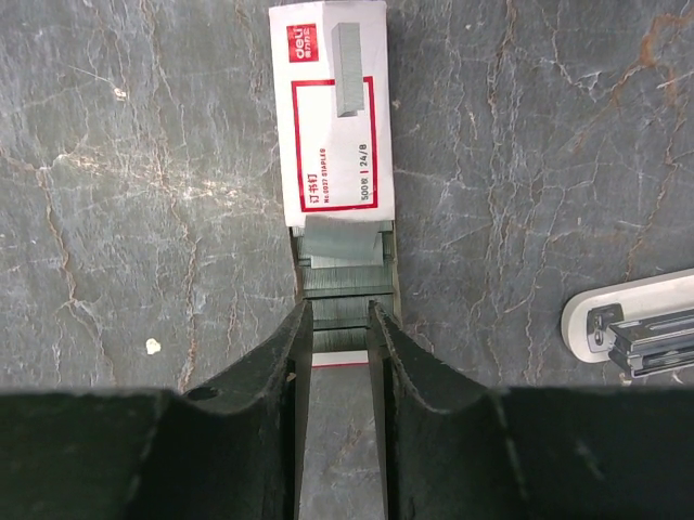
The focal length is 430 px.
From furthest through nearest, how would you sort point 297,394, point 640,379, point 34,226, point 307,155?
1. point 640,379
2. point 34,226
3. point 307,155
4. point 297,394

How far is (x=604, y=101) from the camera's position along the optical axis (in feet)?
0.49

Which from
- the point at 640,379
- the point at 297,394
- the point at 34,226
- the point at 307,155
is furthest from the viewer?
the point at 640,379

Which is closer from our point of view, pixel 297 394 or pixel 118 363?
pixel 297 394

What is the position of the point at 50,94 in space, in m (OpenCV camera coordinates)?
(-0.103, -0.058, 0.146)

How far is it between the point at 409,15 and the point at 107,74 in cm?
10.5

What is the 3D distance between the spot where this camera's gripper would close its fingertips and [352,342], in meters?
0.03

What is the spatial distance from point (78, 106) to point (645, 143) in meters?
0.20

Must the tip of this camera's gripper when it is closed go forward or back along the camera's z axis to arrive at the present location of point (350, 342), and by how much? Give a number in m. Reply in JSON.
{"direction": "forward", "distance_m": 0.024}

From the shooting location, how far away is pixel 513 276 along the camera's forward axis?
16.8cm

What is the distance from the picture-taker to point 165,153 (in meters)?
0.15

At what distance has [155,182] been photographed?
15.6 centimetres

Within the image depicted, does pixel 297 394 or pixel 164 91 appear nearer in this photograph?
pixel 297 394

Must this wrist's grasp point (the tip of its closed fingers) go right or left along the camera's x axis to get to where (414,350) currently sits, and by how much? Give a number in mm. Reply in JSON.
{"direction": "right", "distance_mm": 19}

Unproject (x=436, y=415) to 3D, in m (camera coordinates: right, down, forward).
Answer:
(0.010, 0.017, 0.048)

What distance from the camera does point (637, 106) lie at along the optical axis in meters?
0.15

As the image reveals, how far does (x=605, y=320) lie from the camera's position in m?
0.16

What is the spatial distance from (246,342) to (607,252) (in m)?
0.15

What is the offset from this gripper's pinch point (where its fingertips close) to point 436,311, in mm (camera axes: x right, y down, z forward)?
(39, 2, 23)

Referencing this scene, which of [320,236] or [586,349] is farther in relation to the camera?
[586,349]

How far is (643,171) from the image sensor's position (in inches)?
6.17

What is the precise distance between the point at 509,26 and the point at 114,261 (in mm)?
168

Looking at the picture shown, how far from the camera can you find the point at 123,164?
0.15 metres

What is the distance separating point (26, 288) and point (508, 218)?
192 mm

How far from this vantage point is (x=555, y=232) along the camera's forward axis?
0.536 feet

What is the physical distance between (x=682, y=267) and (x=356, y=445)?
15.6 centimetres

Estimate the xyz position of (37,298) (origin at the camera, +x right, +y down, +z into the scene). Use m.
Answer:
(-0.124, 0.015, 0.169)
